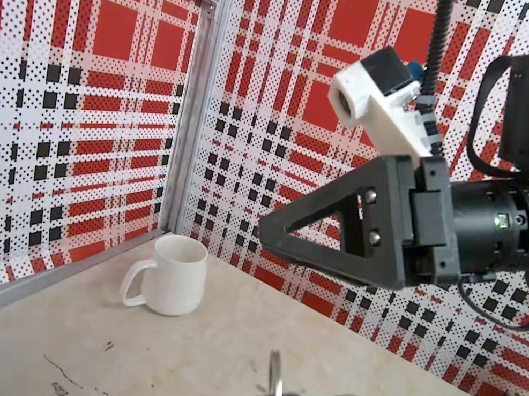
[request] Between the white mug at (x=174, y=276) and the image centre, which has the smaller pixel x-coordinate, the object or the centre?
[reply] The object.
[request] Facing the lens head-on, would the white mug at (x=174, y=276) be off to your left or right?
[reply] Right.
